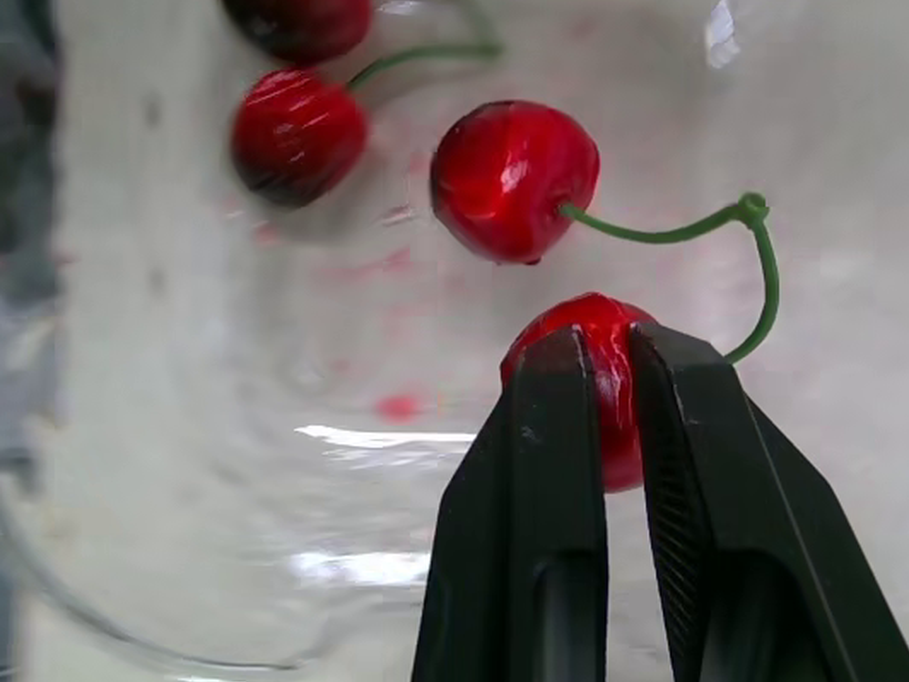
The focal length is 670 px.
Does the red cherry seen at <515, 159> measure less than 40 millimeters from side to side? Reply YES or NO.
YES

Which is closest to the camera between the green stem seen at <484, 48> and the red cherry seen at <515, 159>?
The red cherry is in front.

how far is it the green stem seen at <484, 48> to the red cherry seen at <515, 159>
Roughly 68 millimeters.

